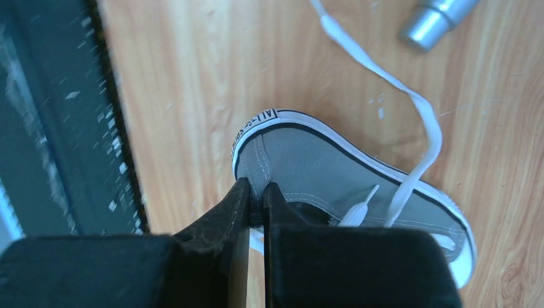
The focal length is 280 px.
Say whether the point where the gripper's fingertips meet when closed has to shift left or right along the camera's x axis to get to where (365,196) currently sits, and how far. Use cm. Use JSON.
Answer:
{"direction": "right", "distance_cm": 6.6}

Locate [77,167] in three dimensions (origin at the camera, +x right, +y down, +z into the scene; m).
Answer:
(-0.173, 0.013, 0.246)

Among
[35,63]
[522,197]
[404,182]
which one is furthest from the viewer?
[522,197]

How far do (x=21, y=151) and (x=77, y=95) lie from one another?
77 millimetres

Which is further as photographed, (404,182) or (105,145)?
(105,145)

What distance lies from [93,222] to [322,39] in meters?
0.27

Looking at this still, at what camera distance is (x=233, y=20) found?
0.20 meters

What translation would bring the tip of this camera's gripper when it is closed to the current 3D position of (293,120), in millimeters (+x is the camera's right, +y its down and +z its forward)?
(20, -36, 7)

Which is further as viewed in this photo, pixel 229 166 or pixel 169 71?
pixel 229 166

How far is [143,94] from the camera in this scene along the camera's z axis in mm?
223

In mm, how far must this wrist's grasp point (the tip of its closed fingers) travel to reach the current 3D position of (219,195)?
114

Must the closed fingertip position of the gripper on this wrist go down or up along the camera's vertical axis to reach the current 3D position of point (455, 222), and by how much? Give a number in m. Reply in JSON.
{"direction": "down", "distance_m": 0.035}

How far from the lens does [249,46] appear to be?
20.8cm

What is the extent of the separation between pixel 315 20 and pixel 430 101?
0.368 ft

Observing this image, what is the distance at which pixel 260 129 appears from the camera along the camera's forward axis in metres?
0.15

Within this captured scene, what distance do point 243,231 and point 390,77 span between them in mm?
172

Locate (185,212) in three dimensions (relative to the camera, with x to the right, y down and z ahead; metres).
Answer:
(-0.080, 0.057, 0.261)

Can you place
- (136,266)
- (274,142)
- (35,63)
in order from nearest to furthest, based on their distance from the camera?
(136,266) < (274,142) < (35,63)

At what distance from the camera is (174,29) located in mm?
205

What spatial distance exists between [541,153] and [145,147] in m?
0.34

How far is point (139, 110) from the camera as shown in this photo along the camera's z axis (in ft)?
0.74

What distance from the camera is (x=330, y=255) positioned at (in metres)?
0.03

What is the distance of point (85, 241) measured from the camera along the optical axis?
34mm

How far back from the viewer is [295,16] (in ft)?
0.66

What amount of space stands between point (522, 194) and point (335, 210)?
207mm

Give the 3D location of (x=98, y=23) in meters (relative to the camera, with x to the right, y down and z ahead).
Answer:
(-0.129, -0.098, 0.206)

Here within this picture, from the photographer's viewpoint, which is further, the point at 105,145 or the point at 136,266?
the point at 105,145
